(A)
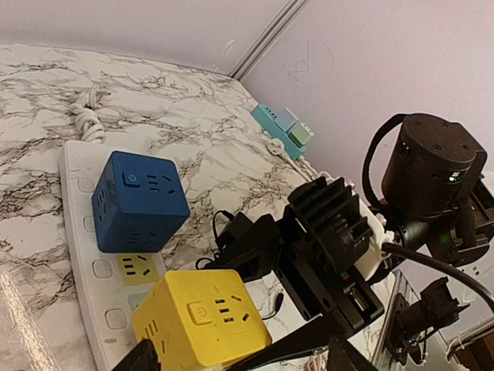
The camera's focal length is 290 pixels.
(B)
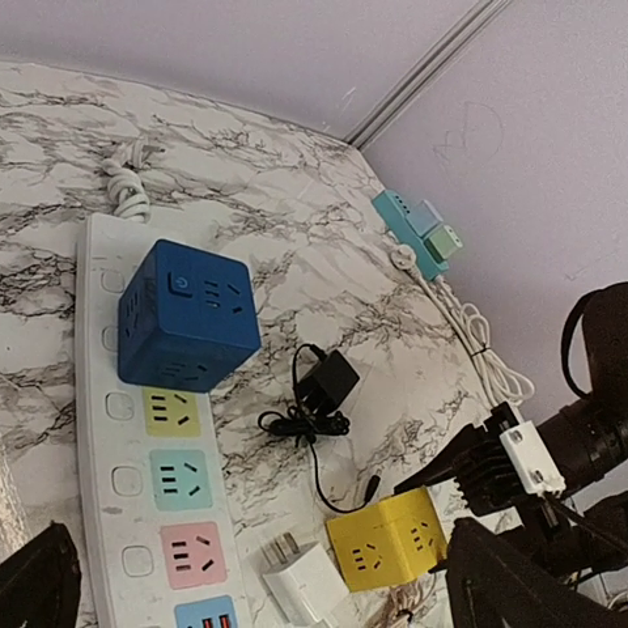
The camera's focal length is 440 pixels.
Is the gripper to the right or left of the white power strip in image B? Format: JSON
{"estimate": "right"}
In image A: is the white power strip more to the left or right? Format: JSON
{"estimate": "left"}
